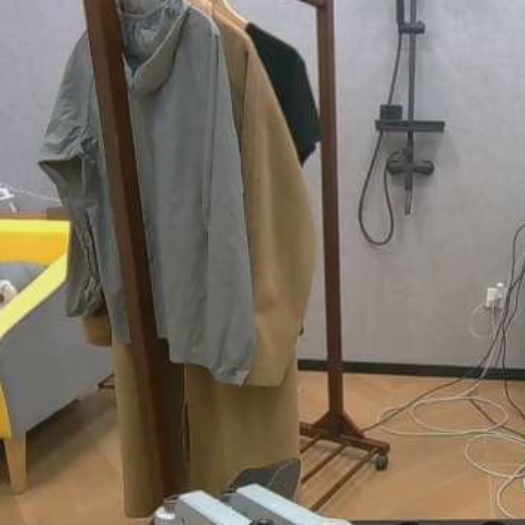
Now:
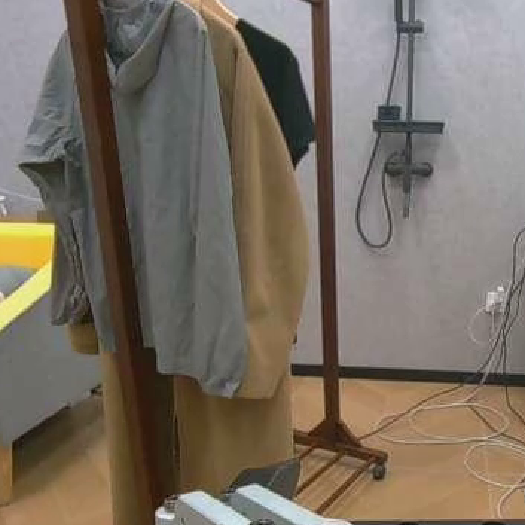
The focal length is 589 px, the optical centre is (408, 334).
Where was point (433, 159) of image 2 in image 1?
[434, 158]
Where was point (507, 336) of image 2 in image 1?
[507, 332]
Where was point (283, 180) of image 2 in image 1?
[291, 178]
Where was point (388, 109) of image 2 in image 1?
[390, 108]
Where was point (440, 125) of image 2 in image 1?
[441, 124]
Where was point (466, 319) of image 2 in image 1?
[466, 314]
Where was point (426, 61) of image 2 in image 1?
[427, 61]
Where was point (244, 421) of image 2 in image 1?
[253, 409]
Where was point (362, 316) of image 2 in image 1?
[364, 311]
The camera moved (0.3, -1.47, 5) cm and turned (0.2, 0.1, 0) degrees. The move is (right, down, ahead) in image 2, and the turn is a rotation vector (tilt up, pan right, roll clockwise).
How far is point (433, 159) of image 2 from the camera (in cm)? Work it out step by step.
Same point in image 1: (434, 158)
Lens distortion: small
With the camera's turn undone = (434, 158) rotated by (-0.2, -0.1, 0) degrees = (433, 160)
Parallax in y = 160 - 159 = 1 px, too small to triangulate
Depth by eye ≈ 239.6 cm
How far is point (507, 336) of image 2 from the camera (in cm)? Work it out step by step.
Same point in image 1: (507, 332)
Lens distortion: small
With the camera's turn undone = (507, 332) rotated by (-0.2, -0.1, 0) degrees = (506, 334)
Parallax in y = 334 - 336 = -2 px, too small to triangulate
Depth by eye ≈ 258.5 cm
